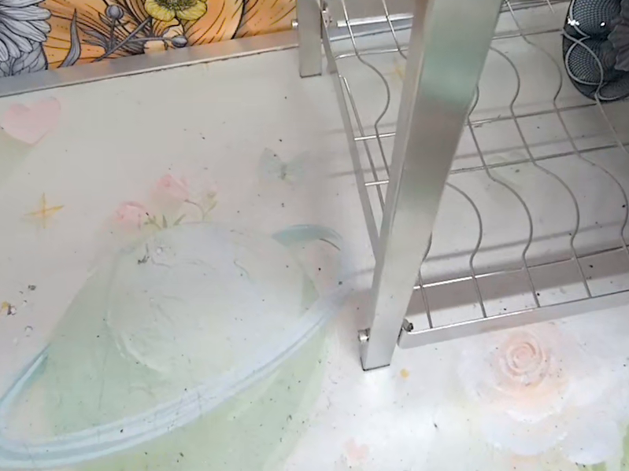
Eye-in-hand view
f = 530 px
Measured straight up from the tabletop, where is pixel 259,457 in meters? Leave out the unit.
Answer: 0.000
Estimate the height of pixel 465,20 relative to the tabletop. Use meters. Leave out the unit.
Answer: 0.283
